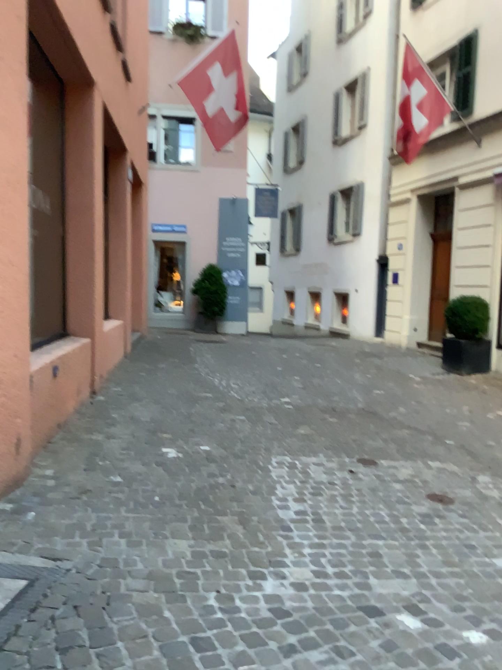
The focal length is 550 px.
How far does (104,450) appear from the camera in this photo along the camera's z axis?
166 inches

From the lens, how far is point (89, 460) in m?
3.94

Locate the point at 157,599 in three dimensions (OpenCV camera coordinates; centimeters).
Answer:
(-38, 111, 227)

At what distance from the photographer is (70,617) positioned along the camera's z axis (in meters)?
2.10

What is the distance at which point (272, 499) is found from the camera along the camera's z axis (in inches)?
141

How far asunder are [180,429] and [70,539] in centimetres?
228

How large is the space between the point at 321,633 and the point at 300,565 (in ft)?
1.83

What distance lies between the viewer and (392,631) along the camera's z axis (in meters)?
2.25

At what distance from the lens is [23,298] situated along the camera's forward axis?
324 centimetres

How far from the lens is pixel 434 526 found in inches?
135

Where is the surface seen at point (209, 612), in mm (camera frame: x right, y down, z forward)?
(-164, 1144, 2225)

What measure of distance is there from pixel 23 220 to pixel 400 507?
9.78 feet

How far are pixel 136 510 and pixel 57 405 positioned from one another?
64.2 inches

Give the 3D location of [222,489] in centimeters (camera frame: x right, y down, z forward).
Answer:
(-18, 107, 366)

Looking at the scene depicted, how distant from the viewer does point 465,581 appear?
108 inches

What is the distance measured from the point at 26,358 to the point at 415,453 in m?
3.41

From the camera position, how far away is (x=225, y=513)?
3.28 metres
